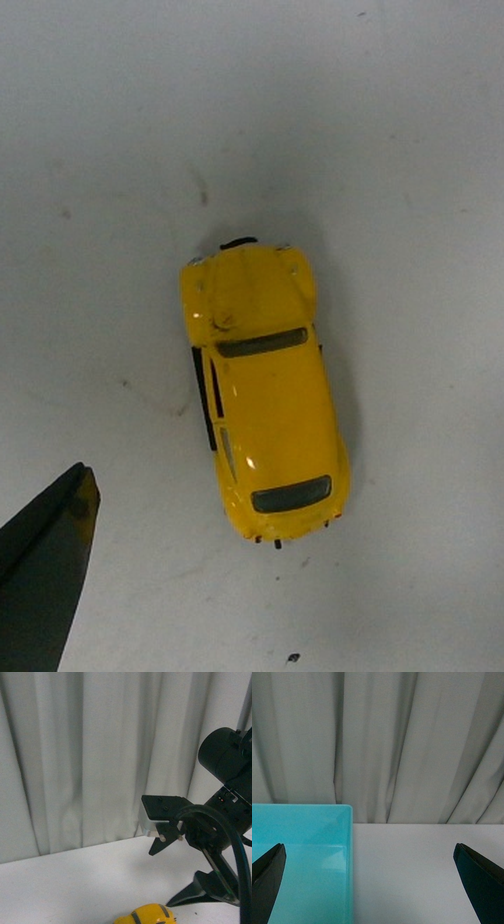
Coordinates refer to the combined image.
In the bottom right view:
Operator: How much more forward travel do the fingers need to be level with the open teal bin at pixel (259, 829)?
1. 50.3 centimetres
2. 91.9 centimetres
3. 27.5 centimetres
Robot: 3.
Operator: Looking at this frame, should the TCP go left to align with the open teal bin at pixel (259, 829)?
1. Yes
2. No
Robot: 1.
